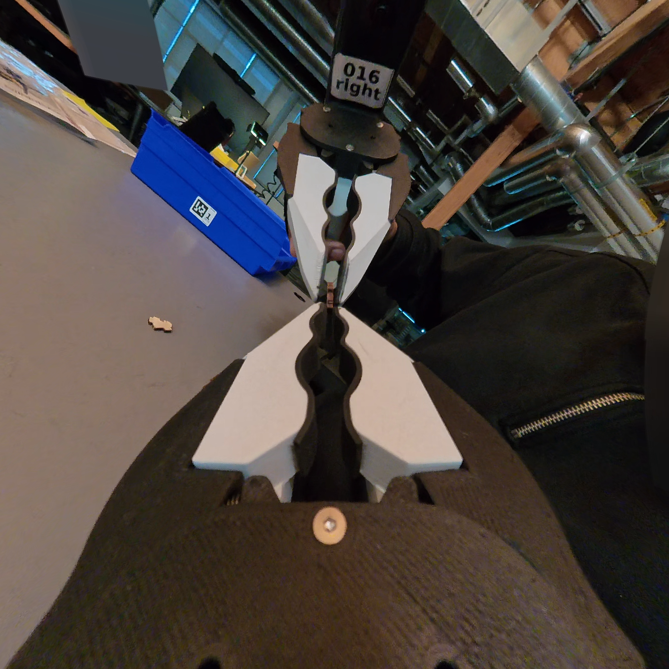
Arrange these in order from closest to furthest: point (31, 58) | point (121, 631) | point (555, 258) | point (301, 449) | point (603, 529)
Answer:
1. point (121, 631)
2. point (301, 449)
3. point (603, 529)
4. point (555, 258)
5. point (31, 58)

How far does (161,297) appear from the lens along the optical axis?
0.829ft

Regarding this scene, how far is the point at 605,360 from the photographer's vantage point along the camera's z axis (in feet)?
0.683

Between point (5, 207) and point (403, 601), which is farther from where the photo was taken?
point (5, 207)

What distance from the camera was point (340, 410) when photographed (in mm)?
297

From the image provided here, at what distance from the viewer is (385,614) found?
41 millimetres

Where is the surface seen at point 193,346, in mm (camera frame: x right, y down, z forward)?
(-116, 10, 230)

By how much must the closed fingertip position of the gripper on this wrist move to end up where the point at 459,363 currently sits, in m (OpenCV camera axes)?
(0.121, 0.043, 0.121)

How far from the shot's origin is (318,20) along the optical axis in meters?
3.618

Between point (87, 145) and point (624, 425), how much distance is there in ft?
2.297

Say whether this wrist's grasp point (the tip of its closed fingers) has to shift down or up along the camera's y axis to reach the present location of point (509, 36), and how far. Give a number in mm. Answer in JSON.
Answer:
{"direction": "up", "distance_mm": 2062}

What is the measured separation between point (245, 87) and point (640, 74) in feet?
17.633

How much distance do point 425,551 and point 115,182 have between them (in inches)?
20.88

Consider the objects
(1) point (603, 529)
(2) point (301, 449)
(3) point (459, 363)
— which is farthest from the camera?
(3) point (459, 363)

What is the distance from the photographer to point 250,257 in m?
0.499

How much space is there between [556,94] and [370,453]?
316.6cm

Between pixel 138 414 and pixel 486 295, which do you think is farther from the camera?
pixel 486 295

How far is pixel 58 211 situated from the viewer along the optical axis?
241 millimetres

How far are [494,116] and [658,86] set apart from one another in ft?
3.793

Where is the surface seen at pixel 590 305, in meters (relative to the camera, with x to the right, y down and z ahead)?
(0.229, -0.026, 0.252)

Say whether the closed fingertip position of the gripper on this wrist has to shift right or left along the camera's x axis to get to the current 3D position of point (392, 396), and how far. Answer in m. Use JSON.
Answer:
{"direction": "right", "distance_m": 0.017}

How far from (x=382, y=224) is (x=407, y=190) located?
4.1 centimetres

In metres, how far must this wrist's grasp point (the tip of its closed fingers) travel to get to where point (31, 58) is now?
2.773

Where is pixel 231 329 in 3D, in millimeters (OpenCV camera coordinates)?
(-110, -6, 300)

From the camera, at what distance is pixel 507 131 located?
2.563 metres

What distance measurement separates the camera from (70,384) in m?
0.138
